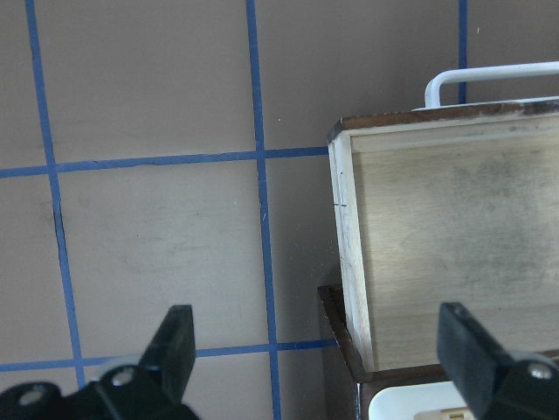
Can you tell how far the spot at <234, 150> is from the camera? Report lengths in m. 0.47
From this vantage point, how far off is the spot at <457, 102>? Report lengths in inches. 19
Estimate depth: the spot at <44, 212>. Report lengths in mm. 470
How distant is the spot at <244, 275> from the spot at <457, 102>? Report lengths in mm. 321
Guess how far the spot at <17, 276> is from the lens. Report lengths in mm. 478
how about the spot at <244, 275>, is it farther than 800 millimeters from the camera No
